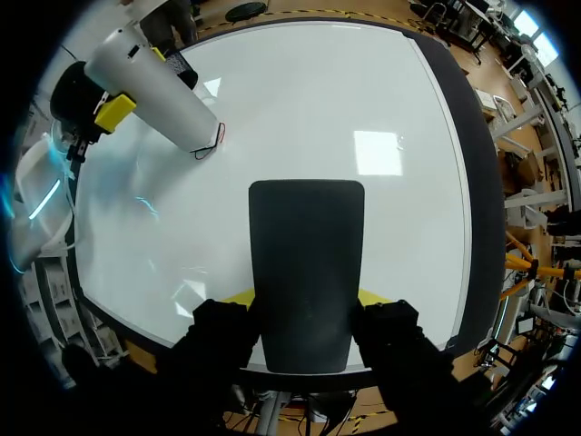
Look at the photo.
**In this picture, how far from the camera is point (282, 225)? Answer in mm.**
79 millimetres.

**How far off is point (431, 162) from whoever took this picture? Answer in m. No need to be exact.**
0.20 metres.

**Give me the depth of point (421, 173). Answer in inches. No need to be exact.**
8 inches.

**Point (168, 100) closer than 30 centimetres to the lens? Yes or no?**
Yes.

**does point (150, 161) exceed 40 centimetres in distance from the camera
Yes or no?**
No.

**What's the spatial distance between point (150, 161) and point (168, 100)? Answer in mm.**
161 millimetres.

